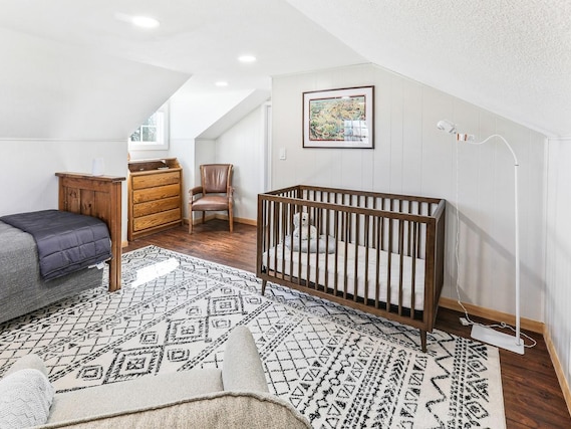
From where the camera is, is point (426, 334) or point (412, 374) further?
point (426, 334)

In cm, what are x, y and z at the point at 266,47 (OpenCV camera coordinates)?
(-15, -128, 280)

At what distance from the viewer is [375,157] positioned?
3.24 m

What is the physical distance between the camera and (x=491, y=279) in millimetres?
2759

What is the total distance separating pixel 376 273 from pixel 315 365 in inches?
27.2

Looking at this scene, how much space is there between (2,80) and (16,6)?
91 centimetres

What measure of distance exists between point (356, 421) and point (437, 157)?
2061 millimetres

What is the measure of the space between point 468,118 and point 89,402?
9.39ft

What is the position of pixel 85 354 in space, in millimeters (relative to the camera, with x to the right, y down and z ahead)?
(-1205, 841, 2155)

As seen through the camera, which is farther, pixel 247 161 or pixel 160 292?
pixel 247 161

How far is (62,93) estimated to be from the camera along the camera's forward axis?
312cm

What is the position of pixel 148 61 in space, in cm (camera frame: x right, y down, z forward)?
(-125, -138, 325)

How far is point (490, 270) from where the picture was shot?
2.76 meters

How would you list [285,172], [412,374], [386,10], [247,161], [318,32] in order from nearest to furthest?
[386,10] < [412,374] < [318,32] < [285,172] < [247,161]

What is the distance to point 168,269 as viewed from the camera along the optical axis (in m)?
3.61

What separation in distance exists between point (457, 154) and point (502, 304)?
1.16 meters

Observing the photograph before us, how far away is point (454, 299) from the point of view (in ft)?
9.54

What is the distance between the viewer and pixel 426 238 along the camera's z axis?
2.20 meters

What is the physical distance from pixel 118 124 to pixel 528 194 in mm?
3882

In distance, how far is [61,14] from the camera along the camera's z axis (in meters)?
2.15

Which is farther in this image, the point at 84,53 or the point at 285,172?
the point at 285,172

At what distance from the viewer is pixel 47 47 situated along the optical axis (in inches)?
105

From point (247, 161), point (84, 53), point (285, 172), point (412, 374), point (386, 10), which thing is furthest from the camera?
point (247, 161)
